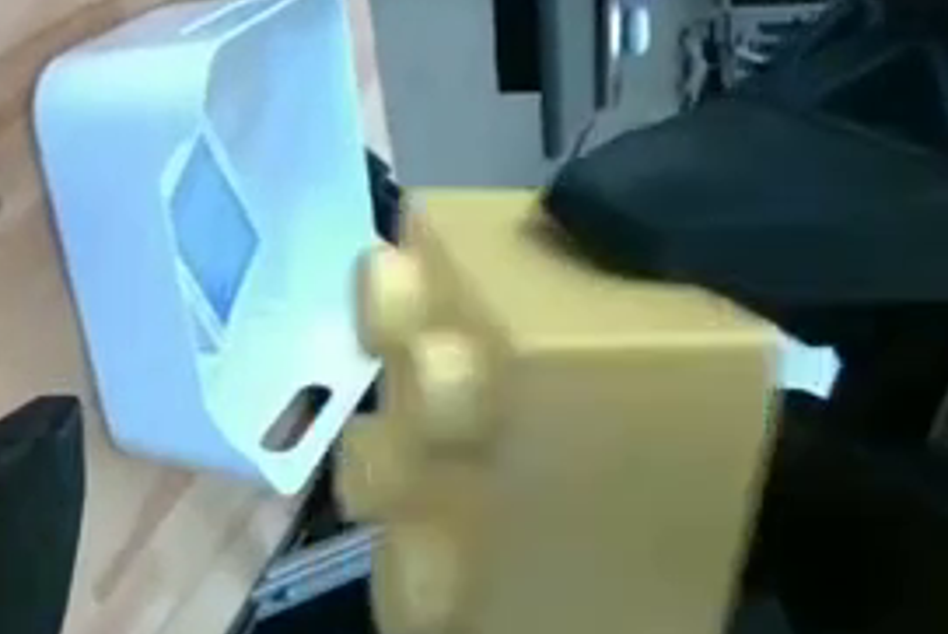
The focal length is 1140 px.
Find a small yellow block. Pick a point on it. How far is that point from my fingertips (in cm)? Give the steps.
Where the fingertips would meet: pixel (429, 436), depth ≈ 11.0 cm
Small yellow block: pixel (557, 457), depth ≈ 7.6 cm
Forward = object depth - fingertip depth = 7.6 - 11.0 = -3.4 cm
Right of the fingertips ≈ 0.6 cm
Down from the fingertips ≈ -0.4 cm
Distance = sqrt(forward^2 + right^2 + down^2) = sqrt((-3.4)^2 + 0.6^2 + (-0.4)^2) = 3.5 cm
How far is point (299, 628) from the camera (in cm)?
76.5
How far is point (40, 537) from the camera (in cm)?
9.2
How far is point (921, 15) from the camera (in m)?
0.131
